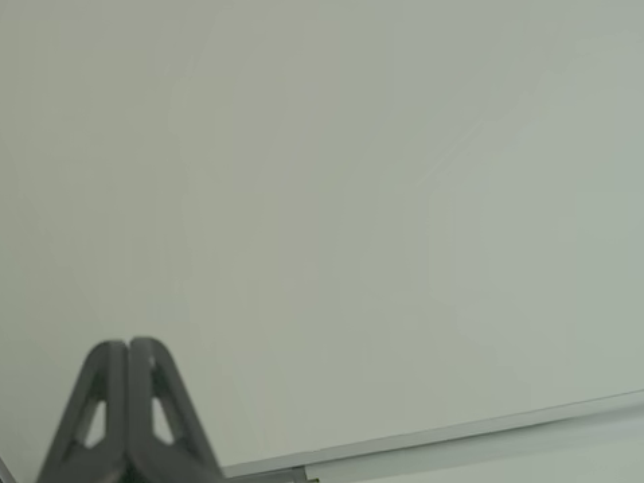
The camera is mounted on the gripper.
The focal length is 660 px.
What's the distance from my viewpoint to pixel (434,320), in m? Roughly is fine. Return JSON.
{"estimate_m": 0.82}
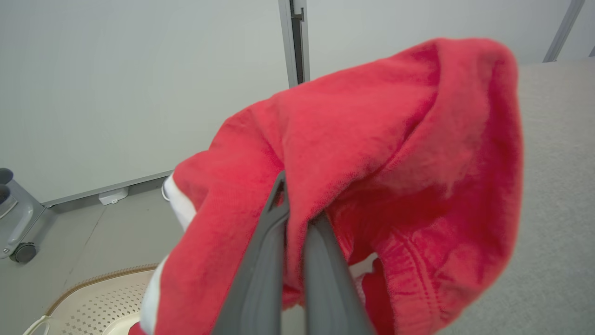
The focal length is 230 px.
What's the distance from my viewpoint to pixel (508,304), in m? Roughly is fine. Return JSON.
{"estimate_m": 0.17}
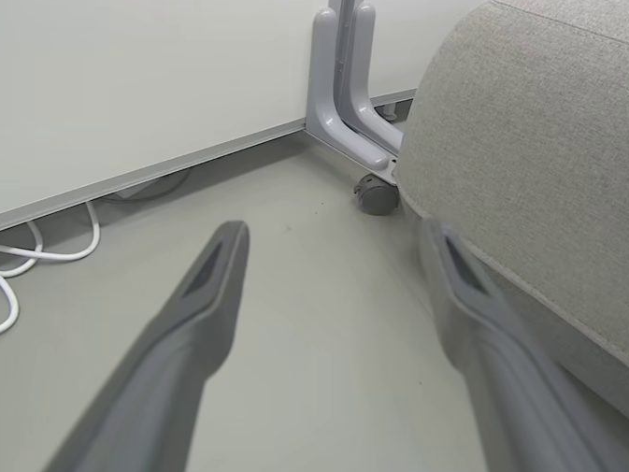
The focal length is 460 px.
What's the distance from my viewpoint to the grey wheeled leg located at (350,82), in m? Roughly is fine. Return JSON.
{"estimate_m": 0.70}
